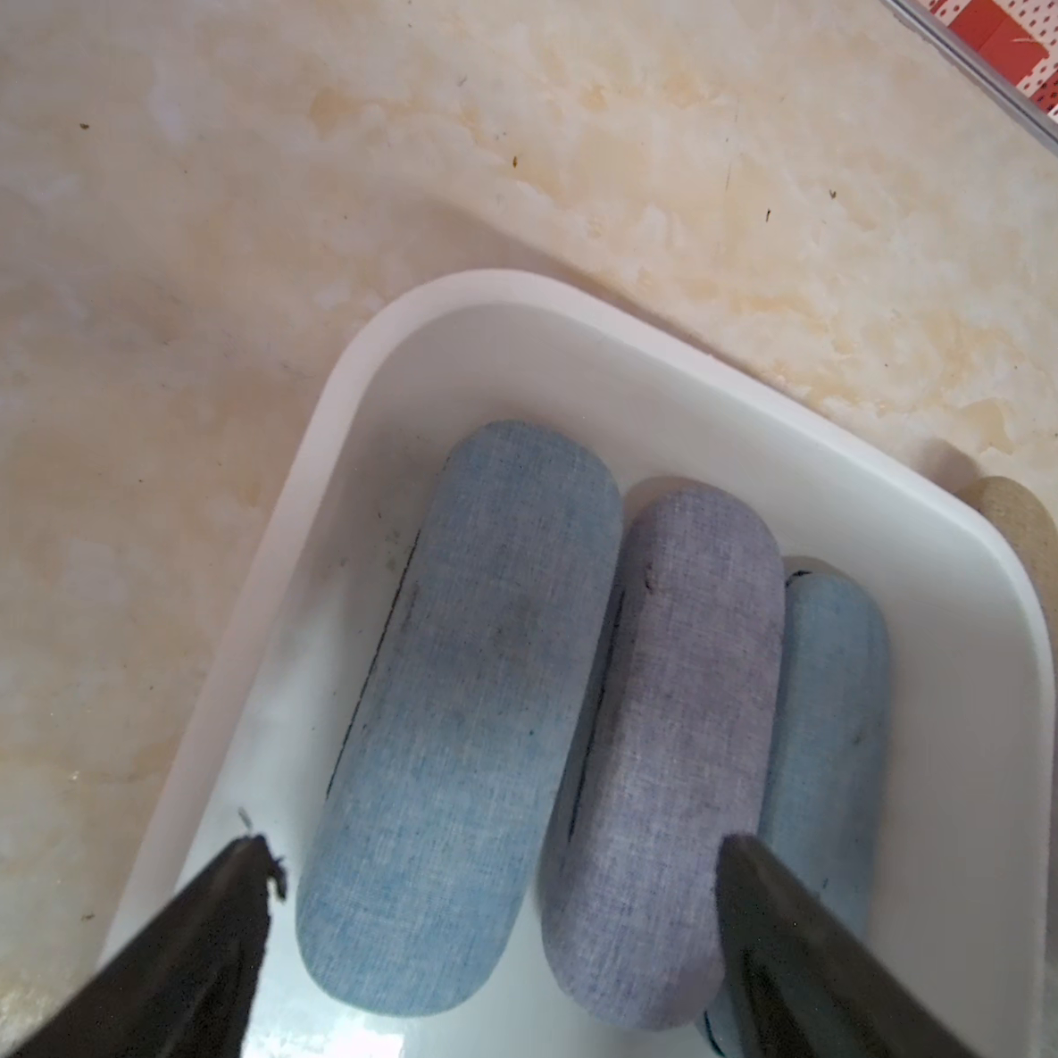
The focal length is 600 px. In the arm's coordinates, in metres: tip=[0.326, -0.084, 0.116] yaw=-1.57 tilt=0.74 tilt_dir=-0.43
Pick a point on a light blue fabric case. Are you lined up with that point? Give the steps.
Light blue fabric case: pixel (412, 887)
Spot straight below the gripper: (395, 785)
Error right in the picture ~ 0.005 m
Error up in the picture ~ -0.023 m
Picture right, in the arm's axes = (cos(yaw), sin(yaw)) = (cos(-1.57), sin(-1.57)) = (0.001, -1.000)
Picture up, in the arm's axes = (-sin(yaw), cos(yaw)) = (1.000, 0.001)
Move = error right * picture right + error up * picture up = 0.005 * (0.001, -1.000) + (-0.023) * (1.000, 0.001) = (-0.023, -0.005) m
New position = tip + move = (0.326, -0.084) + (-0.023, -0.005) = (0.303, -0.089) m
Length of the move = sqrt((-0.023)**2 + (-0.005)**2) = 0.024 m
Lined up (within 0.02 m)? 0.024 >= 0.02, so no
